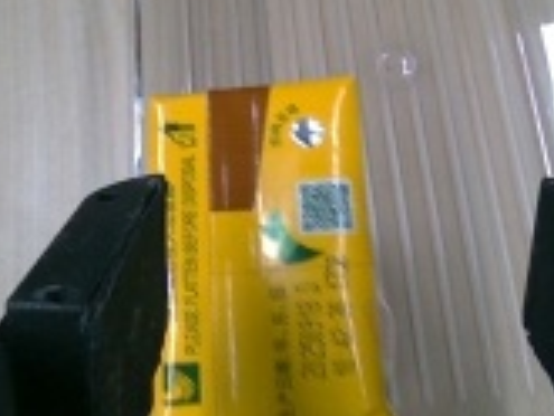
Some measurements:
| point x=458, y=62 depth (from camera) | 26 centimeters. |
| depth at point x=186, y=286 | 13 centimeters. |
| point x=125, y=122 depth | 26 centimeters. |
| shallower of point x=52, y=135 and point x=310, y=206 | Point x=310, y=206. |
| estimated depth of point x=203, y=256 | 13 centimeters. |
